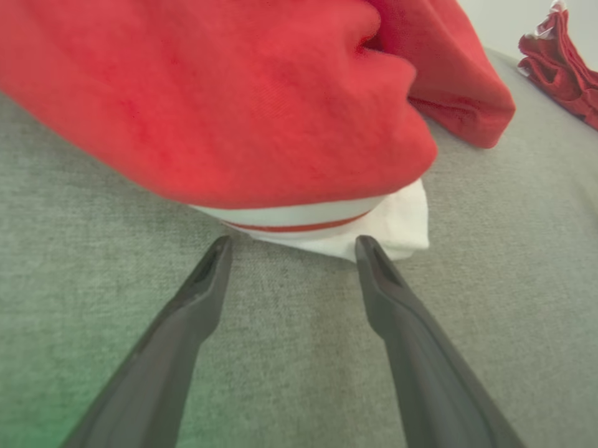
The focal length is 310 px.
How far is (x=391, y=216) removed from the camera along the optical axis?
128 millimetres

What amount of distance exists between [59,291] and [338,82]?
3.63 inches

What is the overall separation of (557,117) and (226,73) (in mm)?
391

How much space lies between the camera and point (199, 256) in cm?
9.6

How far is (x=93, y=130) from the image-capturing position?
78mm

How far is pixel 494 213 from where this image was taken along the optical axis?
0.555ft

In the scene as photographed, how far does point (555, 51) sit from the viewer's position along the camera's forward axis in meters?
0.34

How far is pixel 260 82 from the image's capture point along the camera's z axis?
7.2cm

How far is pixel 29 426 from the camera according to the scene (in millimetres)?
63

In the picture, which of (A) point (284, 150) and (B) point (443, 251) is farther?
(B) point (443, 251)

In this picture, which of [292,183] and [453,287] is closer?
[292,183]

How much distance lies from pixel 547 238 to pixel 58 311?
0.24 metres

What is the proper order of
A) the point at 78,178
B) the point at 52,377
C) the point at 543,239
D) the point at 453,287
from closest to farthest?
the point at 52,377 < the point at 78,178 < the point at 453,287 < the point at 543,239

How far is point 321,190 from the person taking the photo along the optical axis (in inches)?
3.25

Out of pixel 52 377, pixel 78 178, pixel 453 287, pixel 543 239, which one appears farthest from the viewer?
pixel 543 239

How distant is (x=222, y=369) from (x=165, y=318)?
0.03 m

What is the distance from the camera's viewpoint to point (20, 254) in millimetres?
78

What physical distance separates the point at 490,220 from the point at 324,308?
0.388 ft

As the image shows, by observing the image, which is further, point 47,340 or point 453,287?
point 453,287

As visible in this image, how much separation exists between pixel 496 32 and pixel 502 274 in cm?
71.0

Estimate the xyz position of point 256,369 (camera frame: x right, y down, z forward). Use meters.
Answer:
(-0.012, 0.043, 0.085)

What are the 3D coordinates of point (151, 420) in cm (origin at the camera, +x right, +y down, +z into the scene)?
(-2.8, 3.7, 5.3)

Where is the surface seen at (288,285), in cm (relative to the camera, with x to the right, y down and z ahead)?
(-0.4, 2.1, 10.2)
